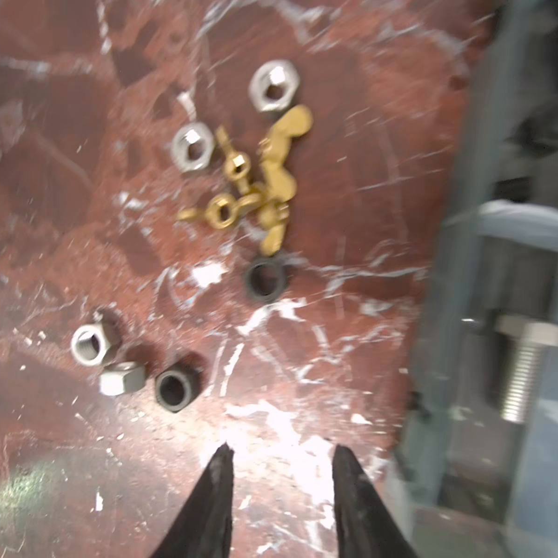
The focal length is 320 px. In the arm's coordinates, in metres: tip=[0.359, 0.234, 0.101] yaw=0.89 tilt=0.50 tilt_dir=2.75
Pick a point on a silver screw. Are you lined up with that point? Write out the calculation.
Silver screw: pixel (534, 335)
Where the gripper would land: (300, 374)
Error right in the image ≈ 0.108 m
Error up in the image ≈ 0.027 m
Image right, in the arm's axes = (cos(yaw), sin(yaw)) = (cos(0.89), sin(0.89)) = (0.629, 0.777)
Image up, in the arm's axes = (-sin(yaw), cos(yaw)) = (-0.777, 0.629)
Move = error right × image right + error up × image up = 0.108 × (0.629, 0.777) + 0.027 × (-0.777, 0.629) = (0.047, 0.101) m
New position = tip + move = (0.359, 0.234) + (0.047, 0.101) = (0.406, 0.335) m
Distance to move = √(0.047² + 0.101²) = 0.111 m
Lined up (within 0.02 m)? 0.111 ≥ 0.02, so no
